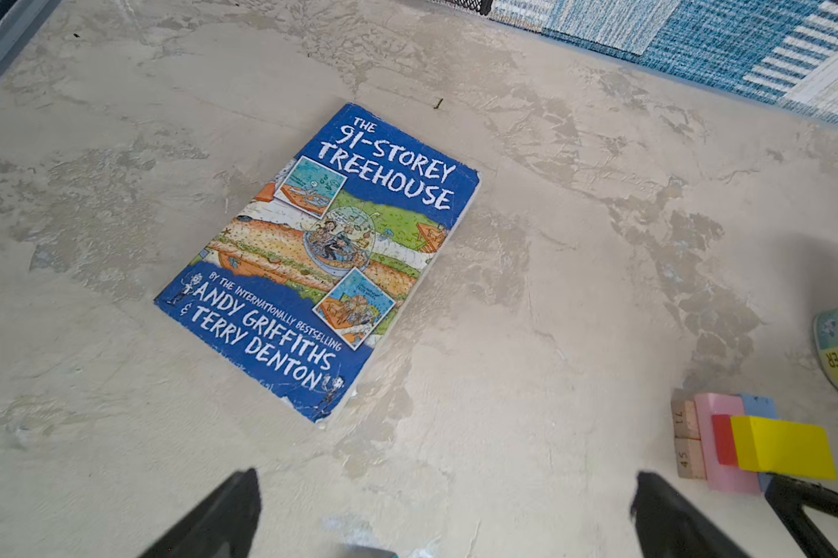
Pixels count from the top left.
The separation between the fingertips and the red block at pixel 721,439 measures 11 inches.
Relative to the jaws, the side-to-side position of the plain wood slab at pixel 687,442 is 7 inches right.
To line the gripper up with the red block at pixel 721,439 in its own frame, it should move 8 inches right and 6 inches down.
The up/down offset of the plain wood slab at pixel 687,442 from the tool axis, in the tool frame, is 7 inches down.
